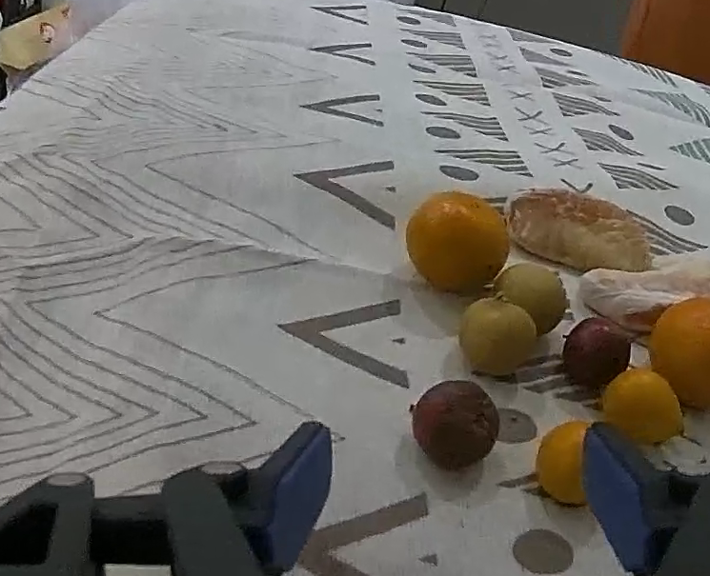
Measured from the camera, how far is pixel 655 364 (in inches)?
9.45

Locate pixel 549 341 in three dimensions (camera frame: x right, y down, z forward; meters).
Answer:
(0.071, 0.020, 0.254)

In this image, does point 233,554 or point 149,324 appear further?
point 149,324

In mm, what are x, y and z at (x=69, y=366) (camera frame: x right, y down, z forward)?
(-87, 24, 202)

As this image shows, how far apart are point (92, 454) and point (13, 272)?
0.269ft

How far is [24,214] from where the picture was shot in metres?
0.25

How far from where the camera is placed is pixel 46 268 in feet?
0.76

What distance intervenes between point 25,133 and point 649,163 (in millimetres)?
339

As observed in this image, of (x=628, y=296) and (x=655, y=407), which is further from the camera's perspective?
(x=628, y=296)

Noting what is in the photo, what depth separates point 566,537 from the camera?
0.611 feet

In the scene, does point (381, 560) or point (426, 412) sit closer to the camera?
point (381, 560)

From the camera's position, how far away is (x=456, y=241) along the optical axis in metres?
0.25

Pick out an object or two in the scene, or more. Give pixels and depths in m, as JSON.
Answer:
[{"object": "dark red fruit", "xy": [454, 423], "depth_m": 0.193}, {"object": "small orange fruit", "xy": [562, 459], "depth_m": 0.190}, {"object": "patterned bench", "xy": [107, 242], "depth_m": 0.248}]

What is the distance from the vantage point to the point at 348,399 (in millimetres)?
214

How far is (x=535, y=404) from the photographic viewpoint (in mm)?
226

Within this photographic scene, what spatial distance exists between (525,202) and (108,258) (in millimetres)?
172

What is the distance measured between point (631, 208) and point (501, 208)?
0.252 feet

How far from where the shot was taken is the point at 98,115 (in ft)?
1.03
